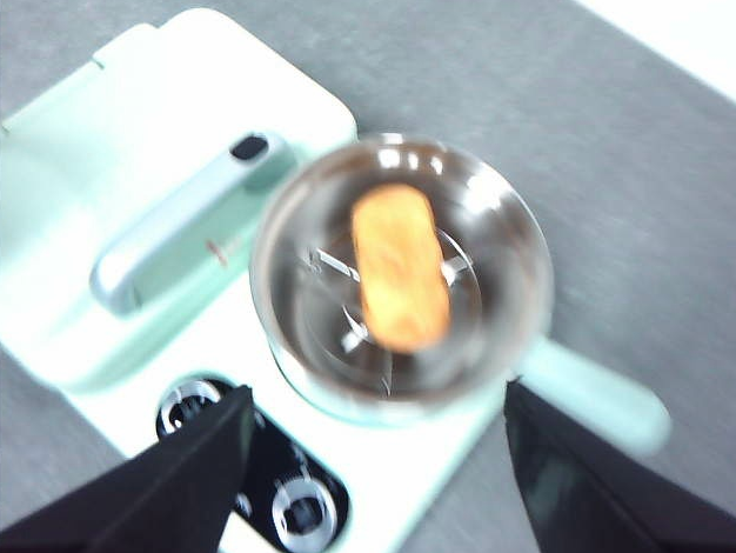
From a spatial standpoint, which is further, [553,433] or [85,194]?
[85,194]

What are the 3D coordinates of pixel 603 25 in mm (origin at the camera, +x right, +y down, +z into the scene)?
(237, -253, 530)

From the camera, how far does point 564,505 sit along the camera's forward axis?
0.090 m

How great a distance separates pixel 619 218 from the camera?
1.489 ft

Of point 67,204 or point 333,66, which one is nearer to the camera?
point 67,204

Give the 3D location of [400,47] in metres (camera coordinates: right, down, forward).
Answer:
(0.031, -0.217, 0.502)

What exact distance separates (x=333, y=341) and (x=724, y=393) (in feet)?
1.049

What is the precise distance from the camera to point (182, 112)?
35.2 cm

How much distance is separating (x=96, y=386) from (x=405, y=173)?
0.213m

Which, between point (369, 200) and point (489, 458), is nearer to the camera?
point (369, 200)

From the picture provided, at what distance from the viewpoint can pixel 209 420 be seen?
10.2cm

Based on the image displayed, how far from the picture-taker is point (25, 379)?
1.215 feet

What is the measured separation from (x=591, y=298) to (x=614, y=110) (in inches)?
7.63

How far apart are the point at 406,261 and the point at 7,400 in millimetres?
293

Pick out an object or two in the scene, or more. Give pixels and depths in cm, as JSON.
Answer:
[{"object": "small mint-green steamer", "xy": [328, 387], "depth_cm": 24.2}]

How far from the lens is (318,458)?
0.314 metres

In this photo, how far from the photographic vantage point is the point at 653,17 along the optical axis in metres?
0.506

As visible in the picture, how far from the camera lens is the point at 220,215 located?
321 millimetres
